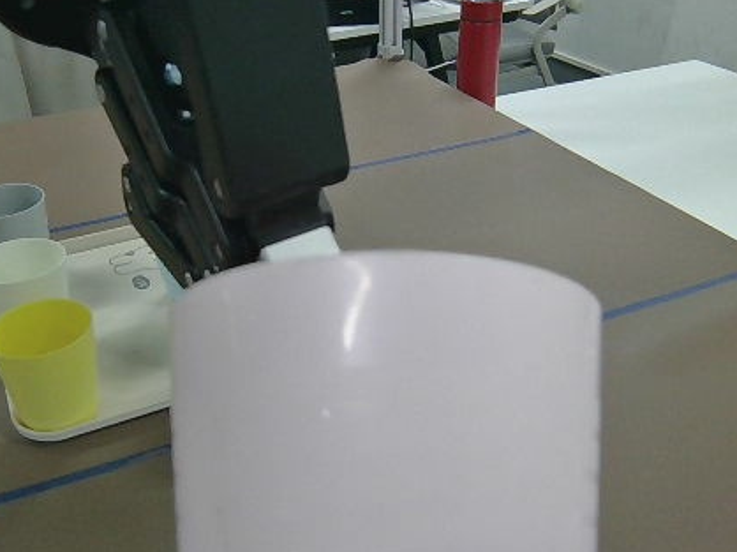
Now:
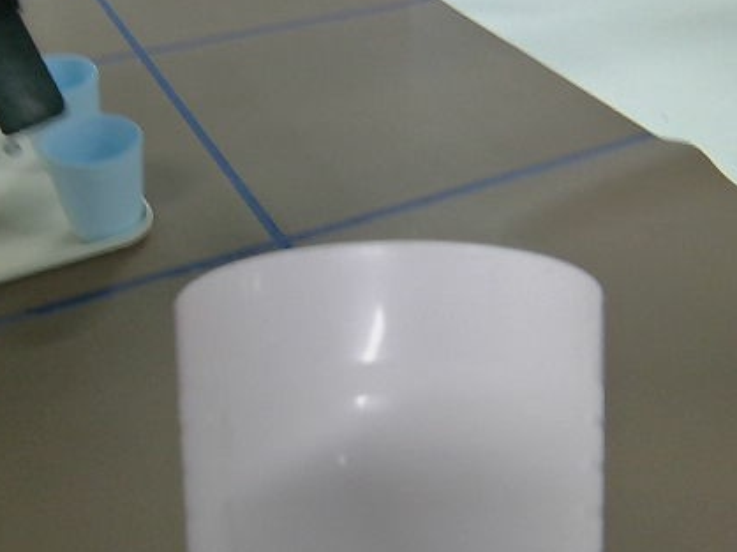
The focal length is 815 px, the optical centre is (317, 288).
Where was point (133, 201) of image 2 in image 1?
hidden
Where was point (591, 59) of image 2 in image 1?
[688, 186]
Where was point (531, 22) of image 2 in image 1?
[622, 151]
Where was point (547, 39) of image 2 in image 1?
[641, 168]
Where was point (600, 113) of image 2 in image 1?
[717, 242]
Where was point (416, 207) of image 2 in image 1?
hidden
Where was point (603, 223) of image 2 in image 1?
out of view
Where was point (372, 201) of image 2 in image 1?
hidden
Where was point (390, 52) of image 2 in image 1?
[495, 184]
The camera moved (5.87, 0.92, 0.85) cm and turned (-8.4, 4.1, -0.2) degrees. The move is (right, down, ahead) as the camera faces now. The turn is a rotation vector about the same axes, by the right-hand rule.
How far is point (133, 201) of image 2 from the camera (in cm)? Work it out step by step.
In image 1: hidden, so can't triangulate
Depth by eye ≈ 64.6 cm
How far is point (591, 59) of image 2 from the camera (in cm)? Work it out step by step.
In image 1: (688, 186)
Lens distortion: small
Corrected for the turn = (688, 186) rotated by (8.4, -4.1, 0.2) degrees = (630, 68)
Shift in x = 630 − 591 = 39 px
Pixels from centre = 630 − 317 = 313 px
Depth = (focal length × move right − pixels from centre × move ahead) ÷ shift = (815 × 5.87 − 313 × 0.85) ÷ 39 = (4784.05 − 266.05) ÷ 39 = 4518 ÷ 39 = 115.8 cm
